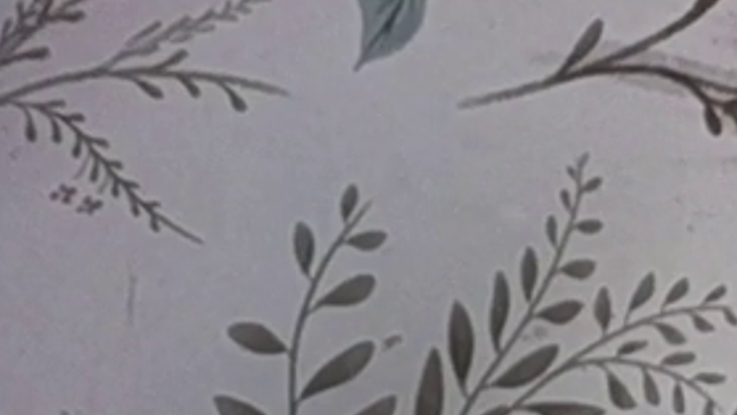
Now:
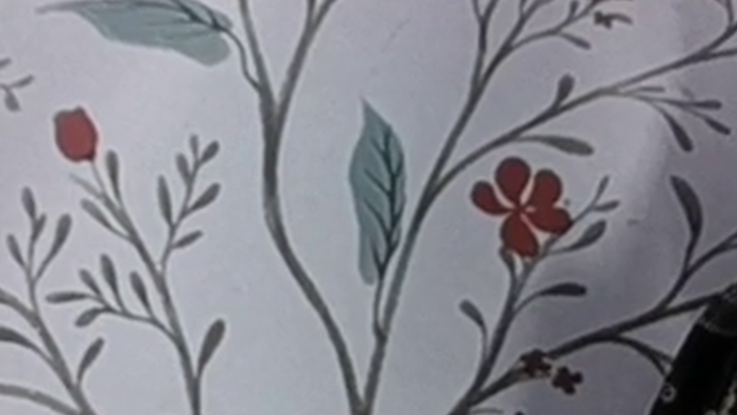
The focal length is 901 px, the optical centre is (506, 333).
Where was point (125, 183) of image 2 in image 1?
out of view
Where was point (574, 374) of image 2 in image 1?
out of view
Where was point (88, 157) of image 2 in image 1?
out of view
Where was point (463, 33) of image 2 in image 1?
out of view
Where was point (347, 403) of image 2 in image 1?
out of view
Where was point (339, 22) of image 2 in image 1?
out of view
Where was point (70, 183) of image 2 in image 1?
out of view
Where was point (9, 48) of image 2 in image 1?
out of view
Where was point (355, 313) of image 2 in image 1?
out of view
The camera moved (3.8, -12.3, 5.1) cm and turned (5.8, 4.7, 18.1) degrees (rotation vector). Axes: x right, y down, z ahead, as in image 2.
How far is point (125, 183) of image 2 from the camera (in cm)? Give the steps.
Same point in image 1: out of view, so can't triangulate
Depth by eye ≈ 12.0 cm
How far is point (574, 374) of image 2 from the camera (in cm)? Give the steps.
Same point in image 1: out of view, so can't triangulate
Depth by eye ≈ 12.8 cm
